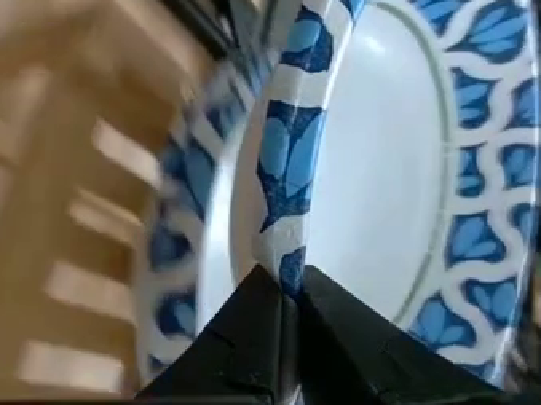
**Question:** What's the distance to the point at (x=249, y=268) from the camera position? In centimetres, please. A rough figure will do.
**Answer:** approx. 10 centimetres

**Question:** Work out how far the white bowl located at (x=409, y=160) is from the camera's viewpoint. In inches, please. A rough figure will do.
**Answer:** approx. 7 inches

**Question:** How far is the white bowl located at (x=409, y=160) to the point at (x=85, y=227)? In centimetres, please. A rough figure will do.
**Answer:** approx. 12 centimetres

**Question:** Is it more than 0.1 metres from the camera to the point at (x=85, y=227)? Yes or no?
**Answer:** yes

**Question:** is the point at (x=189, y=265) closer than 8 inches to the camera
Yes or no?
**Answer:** yes

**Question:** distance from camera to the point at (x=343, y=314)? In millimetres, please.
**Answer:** approx. 83 millimetres

